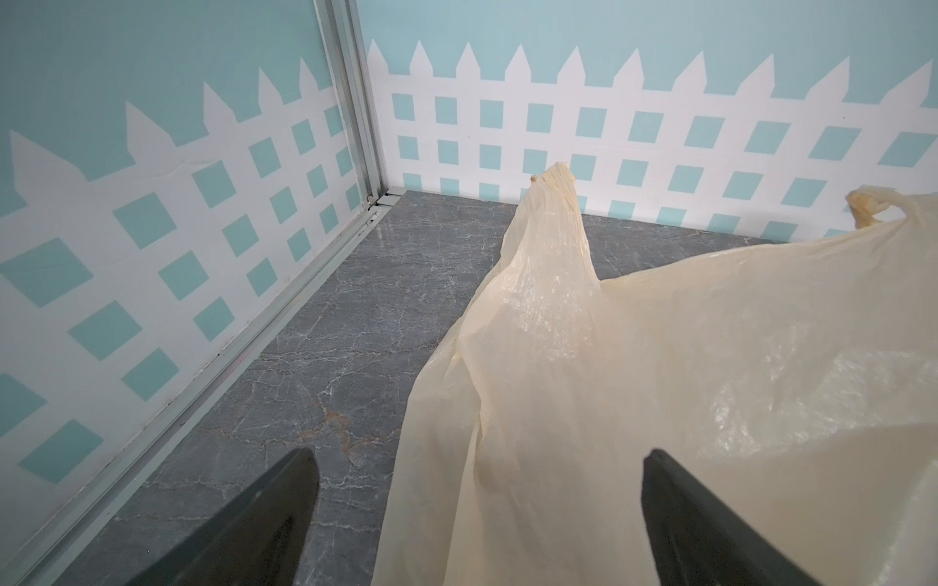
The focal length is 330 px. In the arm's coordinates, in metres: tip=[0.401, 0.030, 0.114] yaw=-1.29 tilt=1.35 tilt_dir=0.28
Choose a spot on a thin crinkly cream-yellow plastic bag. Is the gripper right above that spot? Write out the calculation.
Thin crinkly cream-yellow plastic bag: pixel (535, 434)
Going straight down, the gripper lands at: (471, 569)
Error right in the image ~ 0.041 m
Error up in the image ~ 0.063 m
Image right, in the arm's axes = (cos(yaw), sin(yaw)) = (cos(-1.29), sin(-1.29)) = (0.277, -0.961)
Image up, in the arm's axes = (-sin(yaw), cos(yaw)) = (0.961, 0.277)
Move = error right * image right + error up * image up = 0.041 * (0.277, -0.961) + 0.063 * (0.961, 0.277) = (0.072, -0.022) m
Goal = tip + move = (0.401, 0.030) + (0.072, -0.022) = (0.473, 0.008) m
Distance to move = sqrt(0.072**2 + (-0.022)**2) = 0.075 m
Lined up (within 0.02 m)? 0.075 >= 0.02, so no
